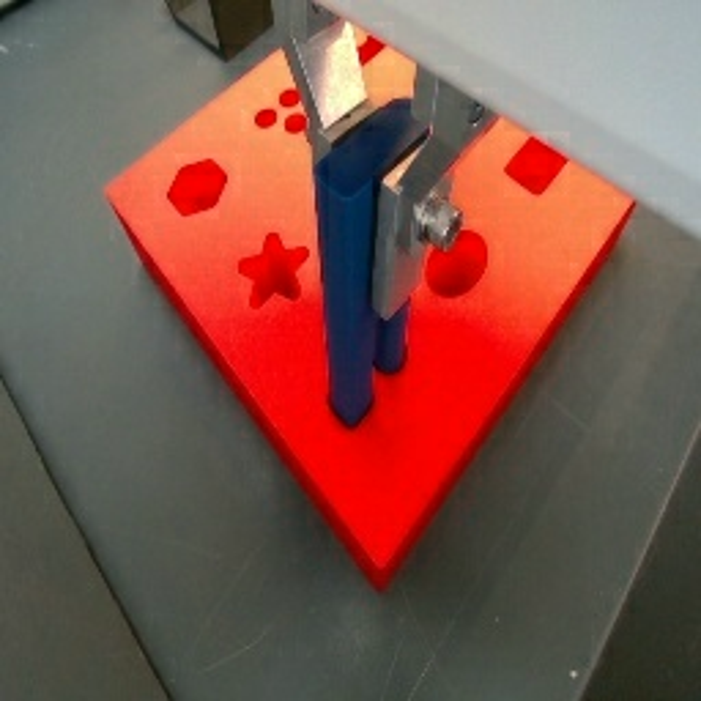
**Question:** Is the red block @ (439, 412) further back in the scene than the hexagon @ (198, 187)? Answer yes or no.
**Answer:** no

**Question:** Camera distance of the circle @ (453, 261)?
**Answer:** 22.9 centimeters

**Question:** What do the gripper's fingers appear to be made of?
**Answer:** Bare metal

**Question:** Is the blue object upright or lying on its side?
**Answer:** Upright

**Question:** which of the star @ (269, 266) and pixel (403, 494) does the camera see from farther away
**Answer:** the star @ (269, 266)

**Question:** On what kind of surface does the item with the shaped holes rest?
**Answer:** It rests on a flat, dark grey surface with some light scratches.

